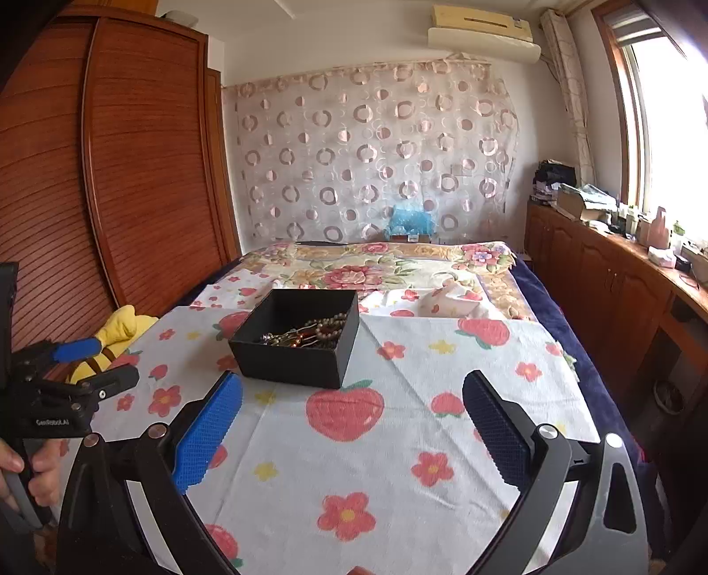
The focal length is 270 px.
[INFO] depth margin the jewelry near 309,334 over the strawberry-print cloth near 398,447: 11.6 centimeters
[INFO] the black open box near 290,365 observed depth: 28.3 centimeters
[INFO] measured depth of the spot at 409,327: 37.8 centimeters
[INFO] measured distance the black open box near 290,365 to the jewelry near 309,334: 6.0 centimeters
